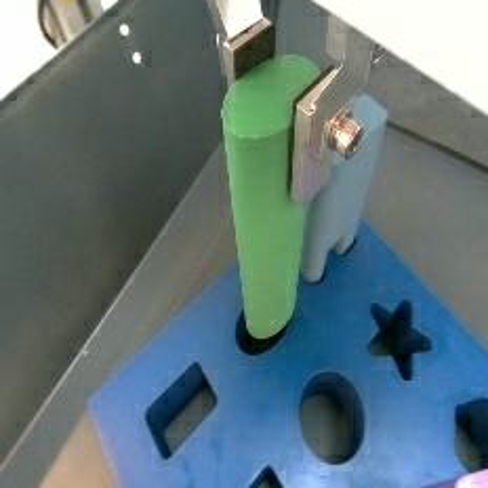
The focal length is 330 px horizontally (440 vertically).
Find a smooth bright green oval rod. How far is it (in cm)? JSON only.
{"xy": [257, 110], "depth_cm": 12.0}
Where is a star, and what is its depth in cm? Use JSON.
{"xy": [396, 337], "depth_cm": 26.5}
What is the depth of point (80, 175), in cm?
26.1
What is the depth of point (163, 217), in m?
0.341
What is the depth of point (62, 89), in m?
0.238
